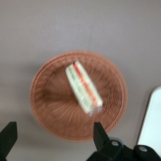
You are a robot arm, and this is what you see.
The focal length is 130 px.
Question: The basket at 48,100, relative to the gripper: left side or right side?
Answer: Left

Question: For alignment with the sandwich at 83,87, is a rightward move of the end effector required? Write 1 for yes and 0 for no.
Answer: 1

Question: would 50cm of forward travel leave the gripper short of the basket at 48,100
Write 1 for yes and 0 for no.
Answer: 0

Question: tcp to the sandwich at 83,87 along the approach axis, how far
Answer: 182mm

